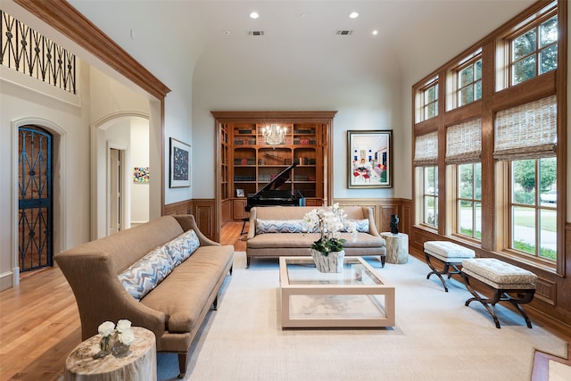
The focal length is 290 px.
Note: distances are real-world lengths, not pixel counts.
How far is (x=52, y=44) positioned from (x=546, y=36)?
6.63 meters

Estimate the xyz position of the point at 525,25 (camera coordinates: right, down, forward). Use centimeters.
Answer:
(265, -183, 322)

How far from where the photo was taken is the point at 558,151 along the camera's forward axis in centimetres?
273

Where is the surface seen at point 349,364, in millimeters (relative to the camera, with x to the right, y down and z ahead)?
(455, 1242, 2076)

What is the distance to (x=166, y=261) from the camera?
9.02ft

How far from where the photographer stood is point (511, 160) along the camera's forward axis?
335 cm

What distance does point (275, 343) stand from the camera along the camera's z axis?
2369 mm

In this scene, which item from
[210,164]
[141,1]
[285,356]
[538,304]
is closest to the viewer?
[285,356]

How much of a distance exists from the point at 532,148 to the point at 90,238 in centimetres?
656

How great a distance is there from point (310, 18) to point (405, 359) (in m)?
5.06

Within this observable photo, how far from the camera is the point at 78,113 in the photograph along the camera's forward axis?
16.0ft

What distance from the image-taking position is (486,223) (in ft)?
12.1

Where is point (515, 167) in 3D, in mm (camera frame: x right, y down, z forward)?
(2712, -274, 3434)

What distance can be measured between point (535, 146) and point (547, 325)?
1714 mm

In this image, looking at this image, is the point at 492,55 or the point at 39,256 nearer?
the point at 492,55

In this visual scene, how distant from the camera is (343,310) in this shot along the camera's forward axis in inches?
110

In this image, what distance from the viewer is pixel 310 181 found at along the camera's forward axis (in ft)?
30.8

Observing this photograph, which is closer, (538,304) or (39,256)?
(538,304)

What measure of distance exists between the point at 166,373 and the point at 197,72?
5.55m

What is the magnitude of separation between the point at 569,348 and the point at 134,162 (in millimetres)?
8413

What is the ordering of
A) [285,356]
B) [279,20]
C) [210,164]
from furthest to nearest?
[210,164], [279,20], [285,356]

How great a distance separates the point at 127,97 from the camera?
5062 millimetres

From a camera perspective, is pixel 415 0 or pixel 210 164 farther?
pixel 210 164
